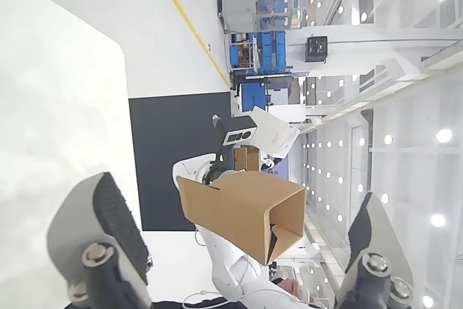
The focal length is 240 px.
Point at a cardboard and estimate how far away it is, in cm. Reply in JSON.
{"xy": [253, 210], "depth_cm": 26.9}
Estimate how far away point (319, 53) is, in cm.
484.8
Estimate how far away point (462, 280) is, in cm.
349.8
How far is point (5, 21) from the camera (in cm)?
34.7
